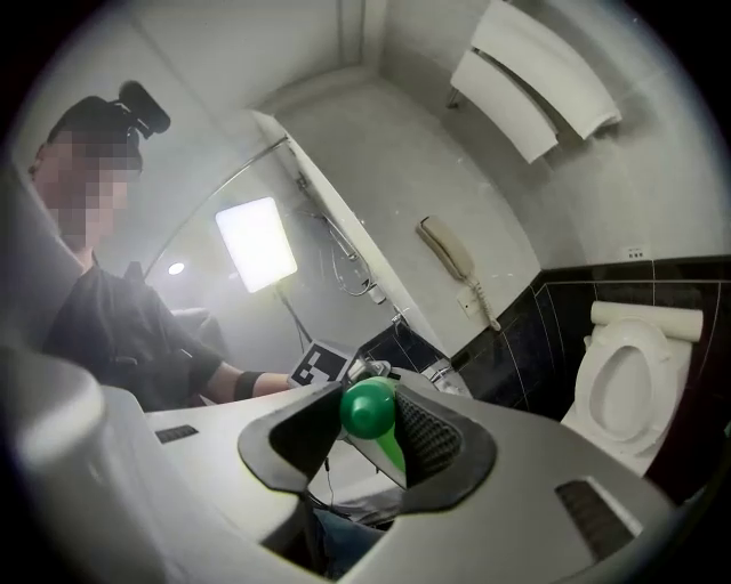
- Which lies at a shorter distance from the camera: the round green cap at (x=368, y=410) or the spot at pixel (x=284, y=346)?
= round green cap at (x=368, y=410)
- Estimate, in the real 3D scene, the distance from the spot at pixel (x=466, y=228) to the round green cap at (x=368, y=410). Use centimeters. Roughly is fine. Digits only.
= 63
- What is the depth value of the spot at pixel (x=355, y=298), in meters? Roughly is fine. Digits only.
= 1.20
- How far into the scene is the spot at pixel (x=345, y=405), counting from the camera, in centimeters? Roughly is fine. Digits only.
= 8
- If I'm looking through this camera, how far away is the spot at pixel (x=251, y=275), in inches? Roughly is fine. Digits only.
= 29
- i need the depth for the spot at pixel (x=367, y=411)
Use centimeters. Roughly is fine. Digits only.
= 7
